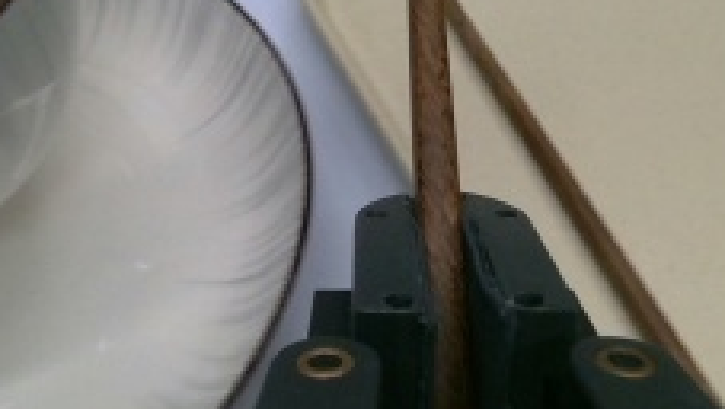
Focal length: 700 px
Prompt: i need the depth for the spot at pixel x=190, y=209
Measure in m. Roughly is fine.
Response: ~0.17 m.

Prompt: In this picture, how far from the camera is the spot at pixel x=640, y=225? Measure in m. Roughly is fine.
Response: ~0.18 m.

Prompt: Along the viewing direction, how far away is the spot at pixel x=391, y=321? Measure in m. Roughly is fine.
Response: ~0.07 m.

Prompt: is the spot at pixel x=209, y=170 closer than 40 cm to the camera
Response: Yep.

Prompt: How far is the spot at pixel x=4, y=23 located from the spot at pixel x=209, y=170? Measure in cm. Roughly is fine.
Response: ~7 cm.

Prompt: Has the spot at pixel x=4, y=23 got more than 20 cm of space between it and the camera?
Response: Nope.

